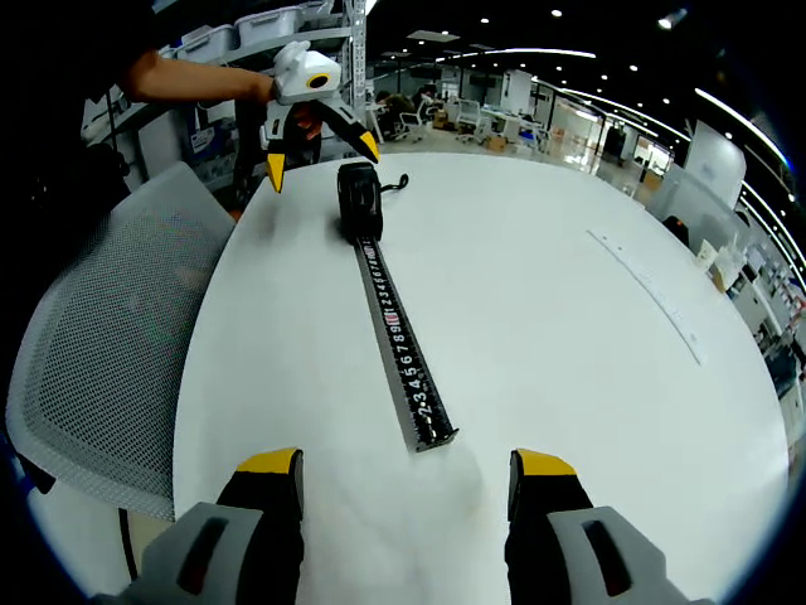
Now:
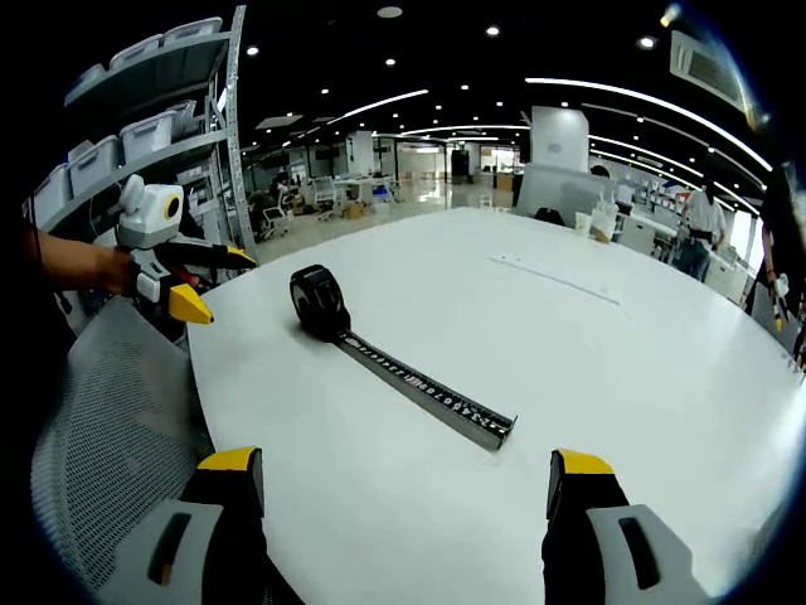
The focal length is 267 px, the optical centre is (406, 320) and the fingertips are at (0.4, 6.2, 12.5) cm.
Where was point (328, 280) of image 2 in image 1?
[366, 180]
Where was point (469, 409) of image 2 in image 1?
[420, 382]
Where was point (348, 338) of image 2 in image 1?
[368, 246]
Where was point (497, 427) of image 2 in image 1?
[432, 426]
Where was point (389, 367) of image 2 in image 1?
[381, 291]
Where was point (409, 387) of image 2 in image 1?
[382, 323]
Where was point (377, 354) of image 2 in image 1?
[381, 273]
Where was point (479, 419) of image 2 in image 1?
[421, 401]
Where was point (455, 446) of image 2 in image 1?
[384, 422]
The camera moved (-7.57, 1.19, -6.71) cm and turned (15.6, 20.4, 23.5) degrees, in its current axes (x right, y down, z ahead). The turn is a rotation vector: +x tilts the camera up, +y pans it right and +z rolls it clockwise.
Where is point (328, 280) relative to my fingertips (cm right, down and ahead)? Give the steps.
Match in image 1: (366, 180)
Lens distortion: noticeable, but triangulation still works here
Without the rotation = (366, 180) rotated by (-15.6, -20.4, -23.5) degrees = (226, 296)
Shift in x = 226 - 328 = -102 px
Pixels from centre = 226 - 406 = -180 px
Depth = (focal length · move right - pixels from centre · move ahead) / shift = (267 · (-7.57) - (-180) · (-6.71)) / (-102) = (-2021.19 - 1207.8) / (-102) = -3228.99 / (-102) = 31.7 cm
Right of the camera ≈ -9.6 cm
Down from the camera ≈ -4.9 cm
Offset = (right, down, depth) - fingertips = (-9.6, -4.9, 31.7) - (0.4, 6.2, 12.5) = (-10.0, -11.1, 19.2) cm
Is that point where the fingertips would close? no
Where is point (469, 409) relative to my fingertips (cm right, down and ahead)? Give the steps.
Match in image 1: (420, 382)
Lens distortion: small
Without the rotation = (420, 382) rotated by (-15.6, -20.4, -23.5) degrees = (365, 476)
Shift in x = 365 - 469 = -104 px
Pixels from centre = 365 - 406 = -41 px
Depth = (focal length · move right - pixels from centre · move ahead) / shift = (267 · (-7.57) - (-41) · (-6.71)) / (-104) = (-2021.19 - 275.11) / (-104) = -2296.3 / (-104) = 22.1 cm
Right of the camera ≈ 5.5 cm
Down from the camera ≈ 7.8 cm
Offset = (right, down, depth) - fingertips = (5.5, 7.8, 22.1) - (0.4, 6.2, 12.5) = (5.1, 1.6, 9.6) cm
Is that point where the fingertips would close? no
